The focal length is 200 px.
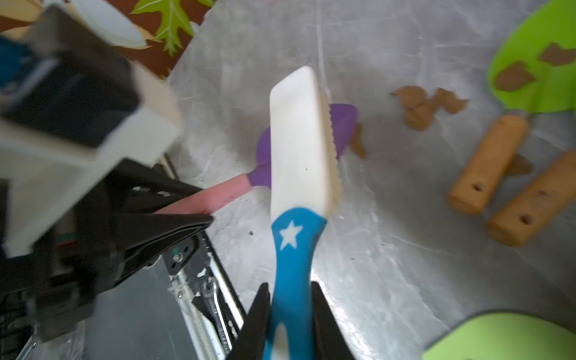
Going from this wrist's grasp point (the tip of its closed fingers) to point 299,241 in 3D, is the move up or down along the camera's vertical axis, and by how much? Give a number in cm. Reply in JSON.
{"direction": "up", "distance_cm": 2.6}

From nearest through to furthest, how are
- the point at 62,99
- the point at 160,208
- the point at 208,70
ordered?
1. the point at 62,99
2. the point at 160,208
3. the point at 208,70

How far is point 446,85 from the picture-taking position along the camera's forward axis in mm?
201

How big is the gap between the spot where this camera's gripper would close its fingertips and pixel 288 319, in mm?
24

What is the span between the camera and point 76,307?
0.10m

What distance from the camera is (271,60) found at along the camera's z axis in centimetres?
32.2

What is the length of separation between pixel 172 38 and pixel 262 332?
59.0cm

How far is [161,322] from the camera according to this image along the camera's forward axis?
1.056ft

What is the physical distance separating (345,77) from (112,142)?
0.25 m

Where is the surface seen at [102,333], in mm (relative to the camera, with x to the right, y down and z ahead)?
(-357, 278, 391)

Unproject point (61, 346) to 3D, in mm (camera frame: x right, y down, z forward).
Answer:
(-493, 341, 442)

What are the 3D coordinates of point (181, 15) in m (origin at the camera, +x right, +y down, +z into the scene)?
(-0.235, -0.341, 0.450)

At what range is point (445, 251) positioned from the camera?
17.7 cm

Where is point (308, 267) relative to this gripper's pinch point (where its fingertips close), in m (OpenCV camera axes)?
(0.008, -0.018, -0.013)

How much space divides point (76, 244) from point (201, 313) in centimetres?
24.0

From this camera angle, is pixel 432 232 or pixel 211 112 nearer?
pixel 432 232

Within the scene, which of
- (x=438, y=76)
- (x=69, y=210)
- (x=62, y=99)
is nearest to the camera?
(x=62, y=99)

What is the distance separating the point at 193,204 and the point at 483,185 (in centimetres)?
22.6

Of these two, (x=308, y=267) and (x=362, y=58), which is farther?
(x=362, y=58)

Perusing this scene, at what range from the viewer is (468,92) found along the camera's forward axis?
19.1 cm

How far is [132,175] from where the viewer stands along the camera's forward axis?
14.1 cm

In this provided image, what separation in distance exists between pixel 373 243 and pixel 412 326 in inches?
2.76

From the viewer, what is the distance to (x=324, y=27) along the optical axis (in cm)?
28.5

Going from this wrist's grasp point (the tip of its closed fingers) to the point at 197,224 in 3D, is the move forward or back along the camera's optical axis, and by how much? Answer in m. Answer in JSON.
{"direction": "forward", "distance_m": 0.074}

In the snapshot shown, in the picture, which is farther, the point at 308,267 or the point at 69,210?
the point at 69,210

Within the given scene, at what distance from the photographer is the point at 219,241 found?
30.1 cm

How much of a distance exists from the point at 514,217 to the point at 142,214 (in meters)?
0.25
